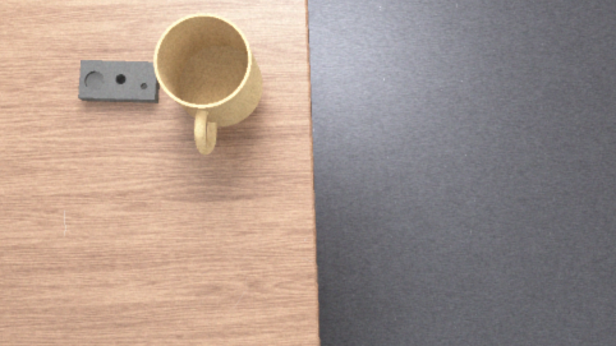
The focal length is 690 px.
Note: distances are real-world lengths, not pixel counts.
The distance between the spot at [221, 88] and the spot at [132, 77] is 9.0 cm.
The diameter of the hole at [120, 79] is 1.1 cm.
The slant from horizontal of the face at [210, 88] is 0 deg.
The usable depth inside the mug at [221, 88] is 8.3 cm.
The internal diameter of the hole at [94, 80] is 2.0 cm.
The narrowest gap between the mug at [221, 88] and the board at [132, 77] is 1.9 cm.
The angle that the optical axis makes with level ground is 82 deg.
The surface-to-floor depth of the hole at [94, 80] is 0.5 cm.
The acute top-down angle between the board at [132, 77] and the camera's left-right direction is 2 deg.
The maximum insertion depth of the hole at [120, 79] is 1.1 cm.
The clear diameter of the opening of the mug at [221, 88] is 8.3 cm.
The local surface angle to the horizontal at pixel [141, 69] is 0 deg.
